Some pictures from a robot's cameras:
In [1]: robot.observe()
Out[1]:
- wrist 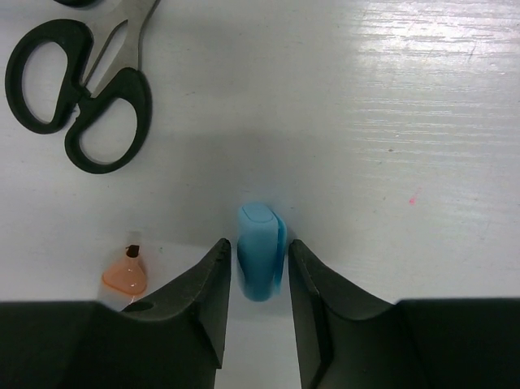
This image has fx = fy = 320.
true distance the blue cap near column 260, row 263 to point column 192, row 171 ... 49 millimetres
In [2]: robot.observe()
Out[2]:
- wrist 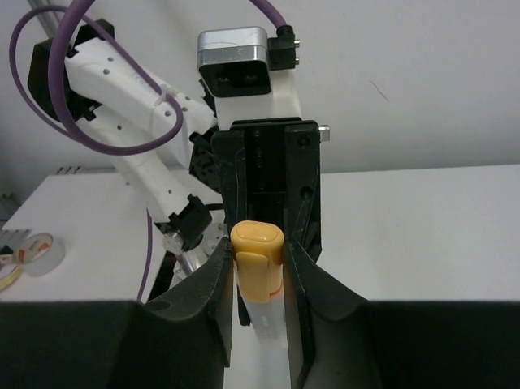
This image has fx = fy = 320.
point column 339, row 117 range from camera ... 790 millimetres
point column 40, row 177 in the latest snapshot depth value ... 1063 millimetres
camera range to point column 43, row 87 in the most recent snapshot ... 381 millimetres
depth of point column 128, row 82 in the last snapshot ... 351 millimetres
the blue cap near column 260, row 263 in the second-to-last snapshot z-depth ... 134 millimetres
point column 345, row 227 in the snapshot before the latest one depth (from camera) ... 141 millimetres
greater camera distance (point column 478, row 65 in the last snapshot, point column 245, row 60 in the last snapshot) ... Point column 478, row 65 in the last snapshot
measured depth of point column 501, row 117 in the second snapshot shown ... 743 millimetres
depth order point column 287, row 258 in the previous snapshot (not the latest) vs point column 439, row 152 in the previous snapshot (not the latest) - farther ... Point column 287, row 258 in the previous snapshot (not the latest)
